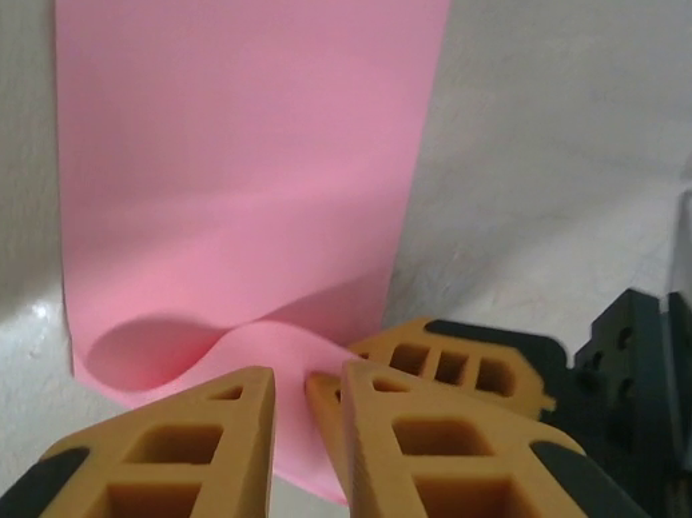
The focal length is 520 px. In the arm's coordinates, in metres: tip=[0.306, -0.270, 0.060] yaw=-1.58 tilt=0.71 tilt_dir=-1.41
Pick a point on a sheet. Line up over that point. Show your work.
Sheet: pixel (238, 118)
Going straight down, the gripper lands at: (189, 292)
Error right in the image ≈ 0.015 m
Error up in the image ≈ 0.040 m
Image right, in the arm's axes = (cos(yaw), sin(yaw)) = (cos(-1.58), sin(-1.58)) = (-0.009, -1.000)
Image up, in the arm's axes = (-sin(yaw), cos(yaw)) = (1.000, -0.009)
Move = error right × image right + error up × image up = 0.015 × (-0.009, -1.000) + 0.040 × (1.000, -0.009) = (0.040, -0.015) m
Goal = tip + move = (0.306, -0.270) + (0.040, -0.015) = (0.346, -0.285) m
Distance to move = √(0.040² + (-0.015)²) = 0.043 m
Lined up before the move (within 0.02 m)? 0.043 ≥ 0.02, so no
